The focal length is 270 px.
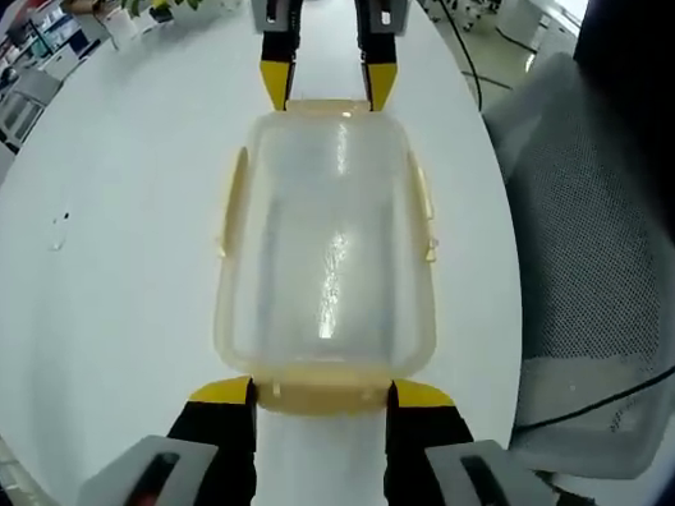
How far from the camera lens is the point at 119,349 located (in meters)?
0.198

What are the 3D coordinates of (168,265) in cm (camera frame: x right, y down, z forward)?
(-16.6, 1.2, 22.9)

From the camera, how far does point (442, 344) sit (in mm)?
214

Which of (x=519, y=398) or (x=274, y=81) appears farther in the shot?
(x=519, y=398)

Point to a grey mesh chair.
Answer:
(596, 258)

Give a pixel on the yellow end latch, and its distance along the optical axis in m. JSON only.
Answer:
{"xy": [321, 386], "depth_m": 0.104}

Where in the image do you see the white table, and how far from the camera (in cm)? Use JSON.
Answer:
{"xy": [97, 220], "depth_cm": 24.5}

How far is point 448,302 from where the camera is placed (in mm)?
226

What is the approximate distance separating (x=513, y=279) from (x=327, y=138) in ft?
0.740

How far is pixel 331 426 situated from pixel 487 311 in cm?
17.4

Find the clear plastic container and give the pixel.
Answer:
(326, 245)

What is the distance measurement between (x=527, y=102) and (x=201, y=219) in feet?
1.364

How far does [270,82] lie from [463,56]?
2.541 meters

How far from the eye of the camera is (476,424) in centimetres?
18.9

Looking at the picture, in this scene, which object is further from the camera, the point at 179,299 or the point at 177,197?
the point at 177,197

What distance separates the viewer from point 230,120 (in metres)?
0.292

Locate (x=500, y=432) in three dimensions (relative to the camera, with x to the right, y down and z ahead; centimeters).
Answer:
(16.2, 17.4, 18.5)

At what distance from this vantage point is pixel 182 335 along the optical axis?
0.209 m

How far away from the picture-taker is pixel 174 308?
21.6 centimetres

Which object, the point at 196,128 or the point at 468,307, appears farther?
the point at 196,128

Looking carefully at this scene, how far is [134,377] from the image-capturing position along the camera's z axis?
190 mm
